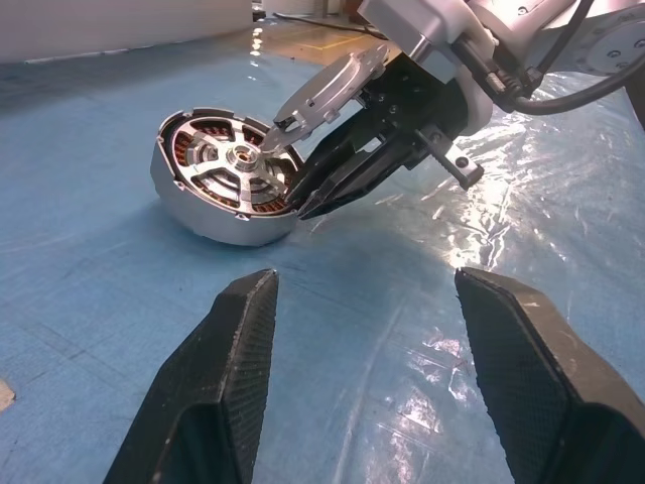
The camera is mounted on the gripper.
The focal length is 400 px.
How long would the lid at (329, 91) be if I held it up to a ruler?
about 77 millimeters

For the spoked rotor at (232, 163) and the lid at (329, 91), which is farther from the camera?
the spoked rotor

The motor housing at (223, 182) is how far from the camera?
about 220 millimeters

